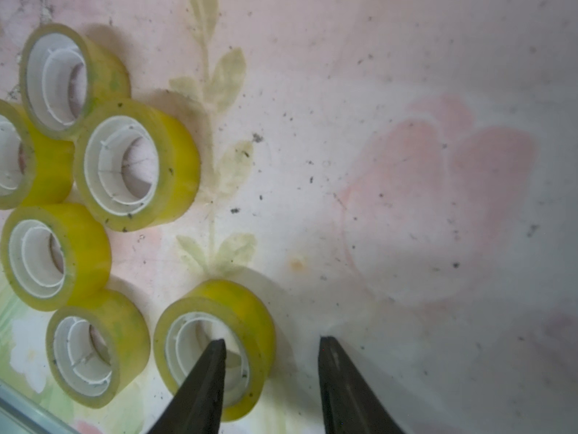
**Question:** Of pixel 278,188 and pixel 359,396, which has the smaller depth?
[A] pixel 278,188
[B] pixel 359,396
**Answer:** [B]

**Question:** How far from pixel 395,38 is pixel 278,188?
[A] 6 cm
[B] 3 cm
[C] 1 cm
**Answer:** [A]

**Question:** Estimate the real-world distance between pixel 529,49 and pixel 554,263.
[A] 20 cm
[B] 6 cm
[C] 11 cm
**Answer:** [B]

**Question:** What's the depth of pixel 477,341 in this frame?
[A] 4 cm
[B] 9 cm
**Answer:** [B]

